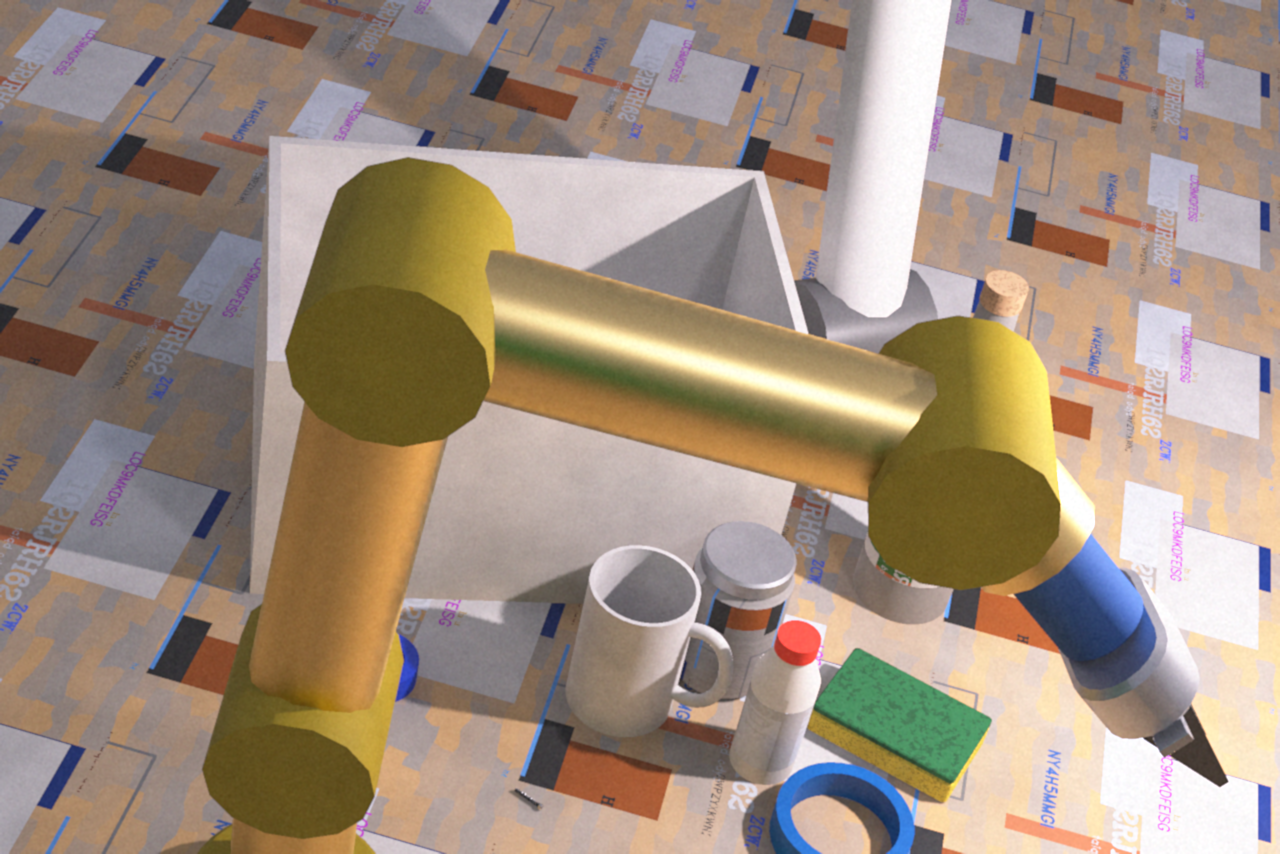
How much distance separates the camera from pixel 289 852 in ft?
4.18

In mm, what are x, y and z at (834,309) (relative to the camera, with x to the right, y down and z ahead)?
(152, -92, 1716)

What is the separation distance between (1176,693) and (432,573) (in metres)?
0.62

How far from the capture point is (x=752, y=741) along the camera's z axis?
4.937 feet

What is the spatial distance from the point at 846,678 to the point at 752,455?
0.54 metres

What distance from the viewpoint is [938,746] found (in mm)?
1545

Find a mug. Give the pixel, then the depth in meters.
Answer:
(635, 655), 1.483 meters

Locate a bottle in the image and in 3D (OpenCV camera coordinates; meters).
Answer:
[778, 705], at (0.093, 0.187, 1.474)

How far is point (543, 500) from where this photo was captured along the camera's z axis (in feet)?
5.10

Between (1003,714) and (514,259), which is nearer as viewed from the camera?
(514,259)

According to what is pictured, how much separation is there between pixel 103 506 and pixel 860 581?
1.878ft

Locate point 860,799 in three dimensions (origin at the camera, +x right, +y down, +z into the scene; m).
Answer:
(0.154, 0.260, 1.526)

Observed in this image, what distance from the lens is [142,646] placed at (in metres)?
1.53

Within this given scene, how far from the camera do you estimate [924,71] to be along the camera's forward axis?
1.63m

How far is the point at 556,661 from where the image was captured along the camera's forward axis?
1582mm

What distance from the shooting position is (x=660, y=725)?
1552 mm

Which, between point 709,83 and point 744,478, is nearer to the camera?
point 744,478

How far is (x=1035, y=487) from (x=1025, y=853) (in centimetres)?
53.4
